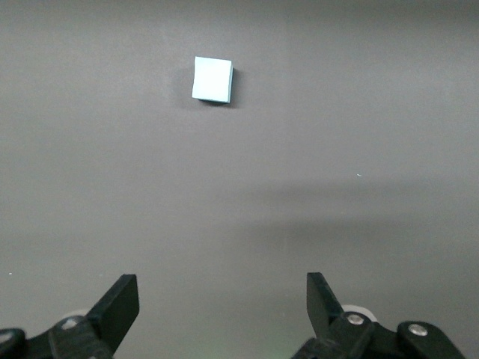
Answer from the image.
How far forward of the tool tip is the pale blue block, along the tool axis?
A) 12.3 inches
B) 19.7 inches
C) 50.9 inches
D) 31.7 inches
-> A
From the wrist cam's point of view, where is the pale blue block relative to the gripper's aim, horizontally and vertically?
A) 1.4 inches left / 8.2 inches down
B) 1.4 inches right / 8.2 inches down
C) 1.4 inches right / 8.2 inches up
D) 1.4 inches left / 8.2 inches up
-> D
